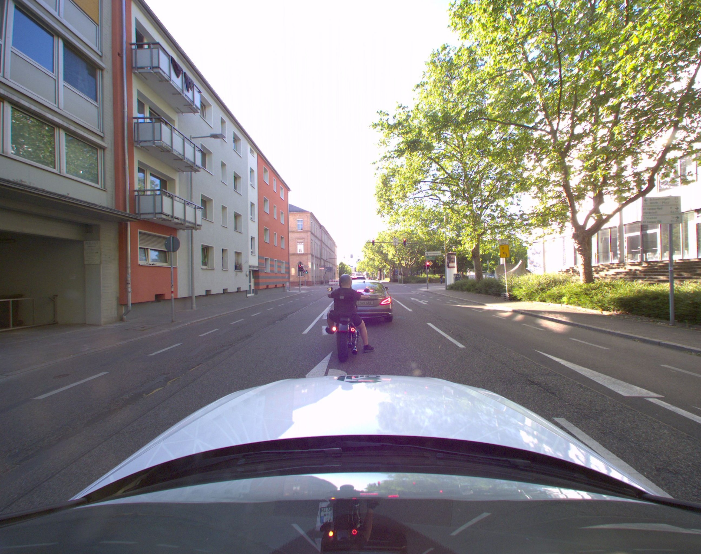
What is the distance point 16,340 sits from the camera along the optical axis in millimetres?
6676

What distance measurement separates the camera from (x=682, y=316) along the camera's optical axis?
721cm

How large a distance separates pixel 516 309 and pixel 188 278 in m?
15.4

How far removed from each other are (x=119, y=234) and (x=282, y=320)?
261 inches

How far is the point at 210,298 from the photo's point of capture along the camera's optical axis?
15302mm

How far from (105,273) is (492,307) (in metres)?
15.9

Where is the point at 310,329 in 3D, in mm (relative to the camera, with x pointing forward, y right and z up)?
(7885, -1363, -1608)

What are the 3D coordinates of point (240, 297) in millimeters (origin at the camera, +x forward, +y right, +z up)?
(18987, -8363, -1595)

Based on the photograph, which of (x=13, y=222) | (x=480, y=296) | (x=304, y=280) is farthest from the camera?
(x=304, y=280)

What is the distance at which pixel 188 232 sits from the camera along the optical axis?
1311 cm

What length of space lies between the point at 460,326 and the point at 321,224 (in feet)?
178

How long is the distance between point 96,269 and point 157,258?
2.98 meters

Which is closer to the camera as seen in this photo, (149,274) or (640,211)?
(640,211)

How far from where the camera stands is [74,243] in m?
9.05

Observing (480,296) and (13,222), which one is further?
(480,296)

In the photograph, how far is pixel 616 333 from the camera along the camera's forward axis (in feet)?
22.7

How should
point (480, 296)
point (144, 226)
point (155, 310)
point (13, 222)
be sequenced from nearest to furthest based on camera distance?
point (13, 222), point (144, 226), point (155, 310), point (480, 296)

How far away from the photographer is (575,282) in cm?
1134

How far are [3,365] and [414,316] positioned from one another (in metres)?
10.3

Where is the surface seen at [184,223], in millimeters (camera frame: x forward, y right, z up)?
(11162, -7275, 2162)

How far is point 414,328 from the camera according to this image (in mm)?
7608

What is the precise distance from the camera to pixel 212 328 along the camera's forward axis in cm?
860

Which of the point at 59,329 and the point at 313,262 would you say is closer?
the point at 59,329
